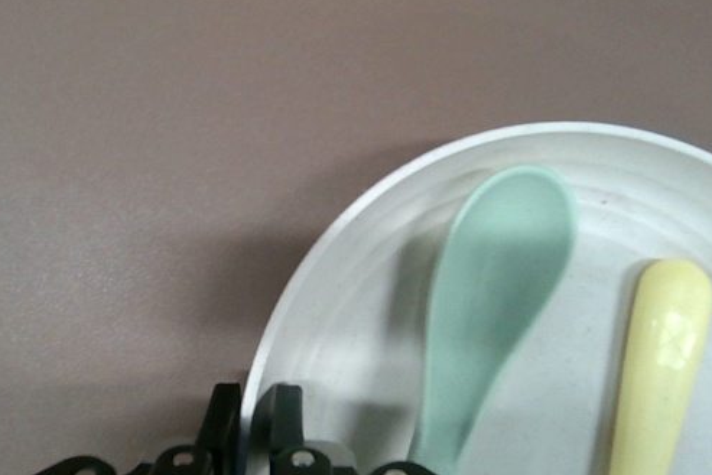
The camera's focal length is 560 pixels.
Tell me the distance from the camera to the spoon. around 174 mm
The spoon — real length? around 87 mm
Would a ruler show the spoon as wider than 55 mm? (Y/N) N
